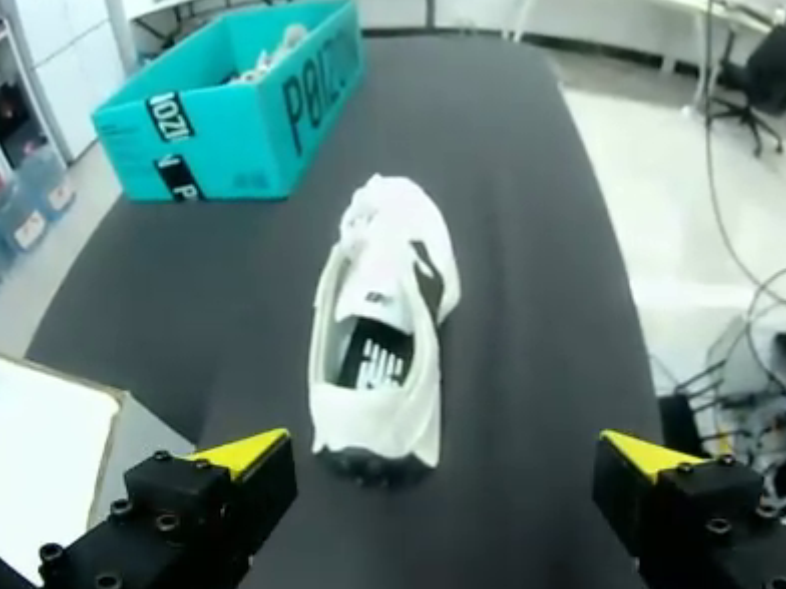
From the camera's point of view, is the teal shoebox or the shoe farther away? The teal shoebox is farther.
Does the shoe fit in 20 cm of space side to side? Yes
